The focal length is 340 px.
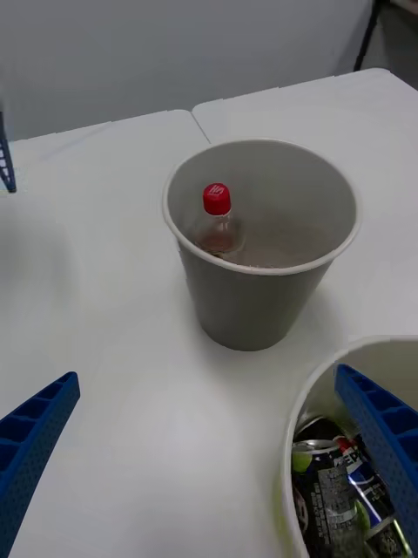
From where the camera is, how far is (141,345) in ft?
1.65

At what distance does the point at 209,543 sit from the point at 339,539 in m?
0.16

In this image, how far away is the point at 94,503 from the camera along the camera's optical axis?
0.39 metres

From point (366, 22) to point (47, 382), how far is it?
1.53 meters

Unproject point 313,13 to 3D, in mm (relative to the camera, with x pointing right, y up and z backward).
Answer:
(358, 891, -1123)

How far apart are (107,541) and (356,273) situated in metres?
0.51

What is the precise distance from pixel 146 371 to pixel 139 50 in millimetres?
978

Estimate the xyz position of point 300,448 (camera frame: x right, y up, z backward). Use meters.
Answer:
(0.085, -0.148, -0.302)

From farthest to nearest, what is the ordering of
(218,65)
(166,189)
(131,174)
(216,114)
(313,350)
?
(218,65) > (216,114) > (131,174) > (313,350) > (166,189)

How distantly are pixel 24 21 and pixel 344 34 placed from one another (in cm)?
105.2

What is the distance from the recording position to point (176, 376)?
47.7 cm

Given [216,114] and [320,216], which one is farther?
[216,114]

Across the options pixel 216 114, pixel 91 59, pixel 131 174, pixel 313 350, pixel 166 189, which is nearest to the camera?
pixel 166 189

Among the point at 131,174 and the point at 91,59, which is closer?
the point at 131,174

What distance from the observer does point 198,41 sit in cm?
105.1

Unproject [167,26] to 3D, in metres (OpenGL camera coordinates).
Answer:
(-0.111, 0.746, -0.989)

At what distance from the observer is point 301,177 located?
1.396ft

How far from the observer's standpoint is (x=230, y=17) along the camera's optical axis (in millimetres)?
1034

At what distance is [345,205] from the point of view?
0.37 meters

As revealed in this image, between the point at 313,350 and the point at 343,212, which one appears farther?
the point at 313,350

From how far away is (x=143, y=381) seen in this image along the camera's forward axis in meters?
0.47

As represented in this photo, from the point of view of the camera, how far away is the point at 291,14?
109.8cm

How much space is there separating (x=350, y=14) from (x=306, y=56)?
7.18 inches
